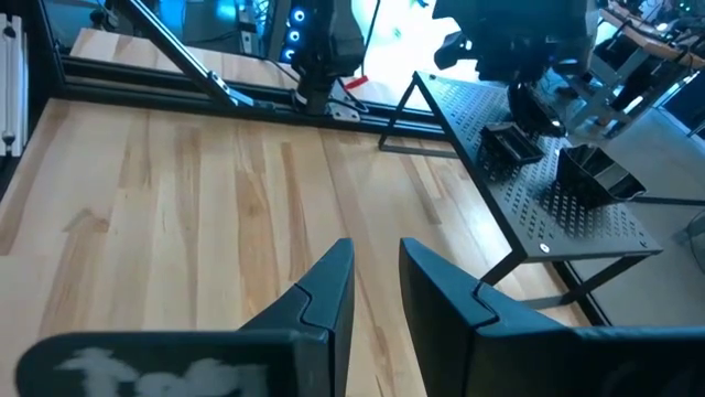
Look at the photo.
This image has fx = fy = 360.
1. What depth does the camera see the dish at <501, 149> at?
Roughly 17.1 in from the viewpoint.
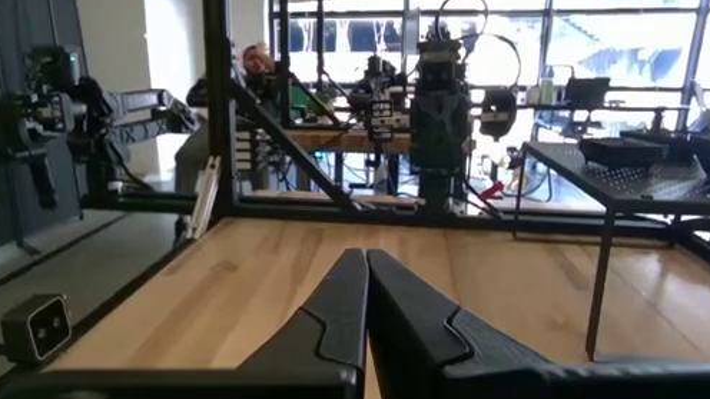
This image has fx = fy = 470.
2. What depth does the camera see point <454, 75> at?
Roughly 25.4 in from the viewpoint.
